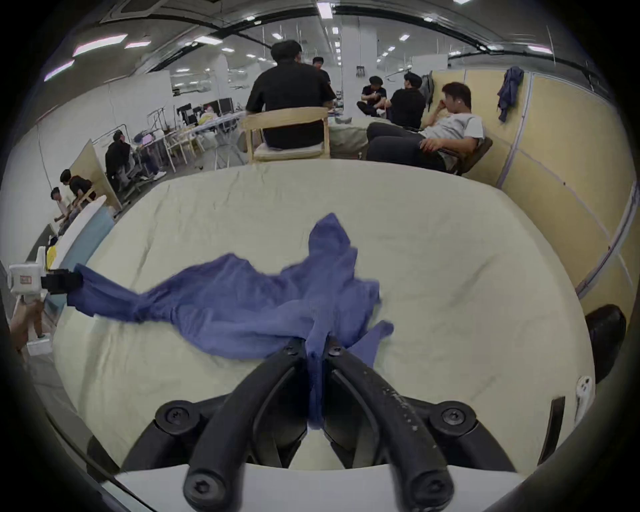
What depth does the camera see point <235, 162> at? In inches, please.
Its depth is about 66.6in.
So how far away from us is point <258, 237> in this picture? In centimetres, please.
Approximately 42.2cm.
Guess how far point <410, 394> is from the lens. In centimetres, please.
19.6cm.
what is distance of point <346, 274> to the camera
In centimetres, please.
Maybe 33.2cm.
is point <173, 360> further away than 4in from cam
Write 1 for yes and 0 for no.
1
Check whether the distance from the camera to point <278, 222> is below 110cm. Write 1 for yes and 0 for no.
1
